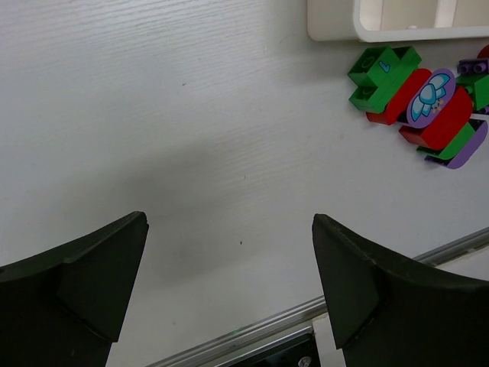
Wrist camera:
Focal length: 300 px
**Which way should the end effector shift to line up with the purple studded brick at x=469, y=66, left or right? Tell me briefly.**
Easy: right.

**How far does the hand need to go straight ahead to be even with the blue flower? Tell me briefly.**
Roughly 179 millimeters.

**How far the fingers are from the green brick at x=367, y=73? Answer in a sentence.**
The fingertips are 211 millimeters from the green brick at x=367, y=73.

**Which way is the blue flower from the fingertips, left or right, and how far? Tell me briefly.**
Estimate: 197 millimeters right.

**How deep is the purple studded brick at x=469, y=66 relative to the fingertips, in the gripper's pointing direction? Answer in a sentence.**
That'd be 224 millimeters.

